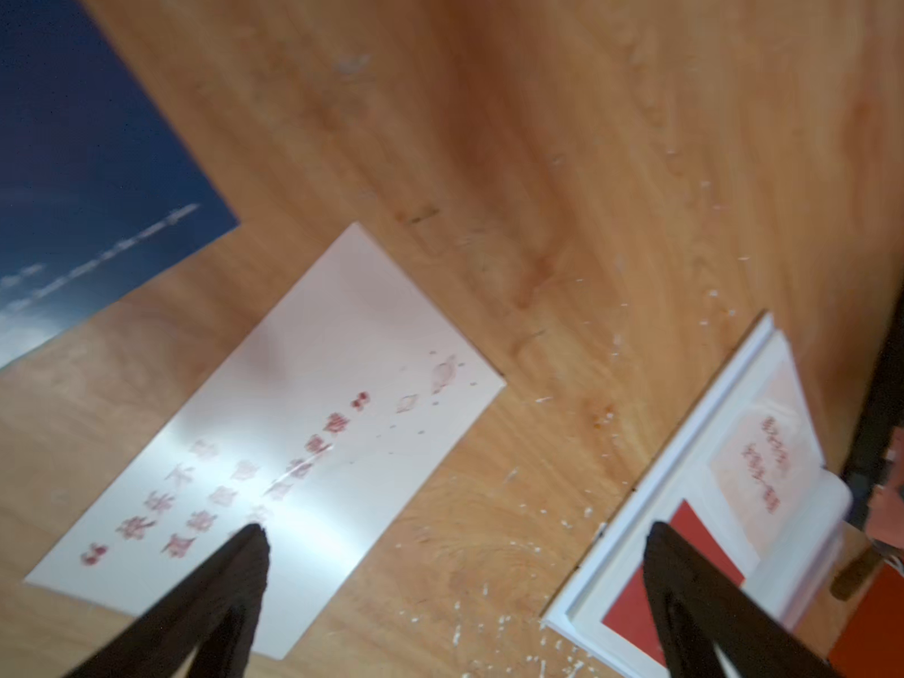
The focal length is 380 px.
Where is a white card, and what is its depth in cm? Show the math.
Position in the image: (307, 441)
Opposite edges: (189, 399), (362, 557)
Size in the image = sqrt((362 - 189)**2 + (557 - 399)**2) = 234 px
Actual size ~ 9.2 cm
Depth = focal length * actual size / size in the image = 380 * 9.2 / 234 = 14.9 cm
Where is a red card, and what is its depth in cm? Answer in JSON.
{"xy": [627, 620], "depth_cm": 25.8}
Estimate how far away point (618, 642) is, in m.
0.260
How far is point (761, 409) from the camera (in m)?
0.276
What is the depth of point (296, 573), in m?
0.150
